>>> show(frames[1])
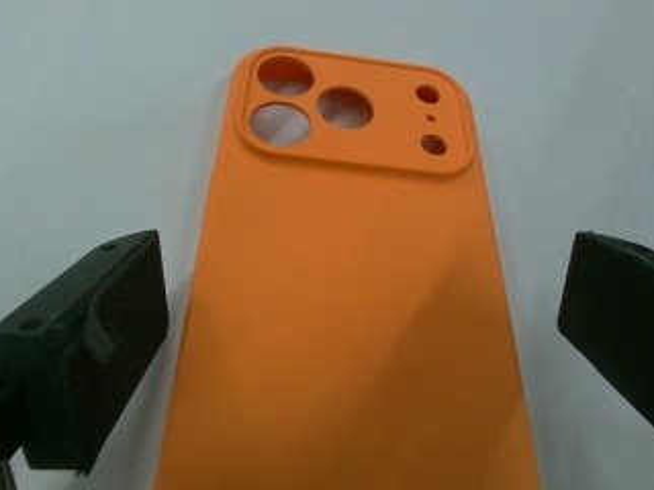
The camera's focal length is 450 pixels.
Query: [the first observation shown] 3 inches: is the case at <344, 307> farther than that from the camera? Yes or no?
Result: Yes
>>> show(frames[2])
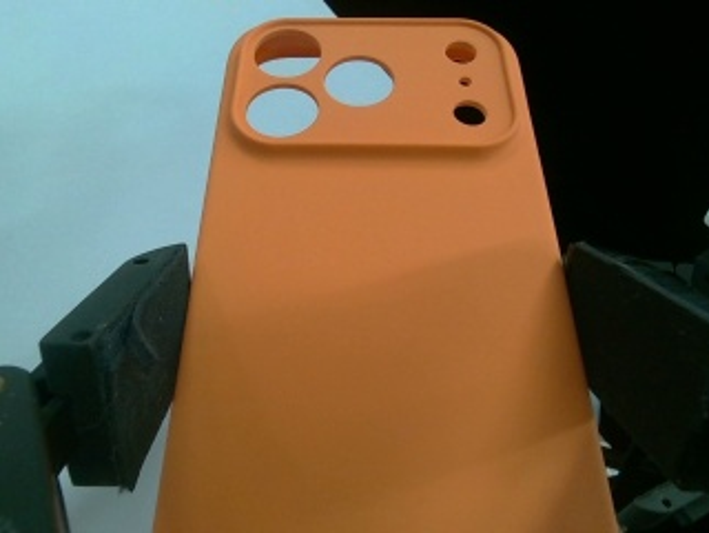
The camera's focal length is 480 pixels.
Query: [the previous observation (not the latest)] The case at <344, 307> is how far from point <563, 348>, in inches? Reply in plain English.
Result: Estimated: 2.4 inches.
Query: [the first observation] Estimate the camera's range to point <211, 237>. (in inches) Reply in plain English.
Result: Its depth is about 4.1 inches.
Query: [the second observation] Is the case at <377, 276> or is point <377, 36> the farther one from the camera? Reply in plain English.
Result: Farther: point <377, 36>
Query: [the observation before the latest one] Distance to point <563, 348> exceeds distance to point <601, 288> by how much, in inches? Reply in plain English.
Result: The gap is 1.3 inches.
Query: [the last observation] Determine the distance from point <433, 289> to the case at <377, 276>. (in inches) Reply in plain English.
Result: Just about 0.4 inches.
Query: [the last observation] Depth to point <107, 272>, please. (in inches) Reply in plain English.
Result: I'd say 6.8 inches.
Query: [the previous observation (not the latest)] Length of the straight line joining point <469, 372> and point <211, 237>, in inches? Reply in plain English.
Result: Around 2.6 inches.
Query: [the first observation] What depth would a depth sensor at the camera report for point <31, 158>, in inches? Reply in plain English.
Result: It's about 4.8 inches away.
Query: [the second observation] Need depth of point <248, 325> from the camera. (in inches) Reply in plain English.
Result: The depth is 3.4 inches.
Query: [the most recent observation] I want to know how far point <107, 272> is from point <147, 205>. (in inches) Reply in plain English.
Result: Roughly 1.5 inches.
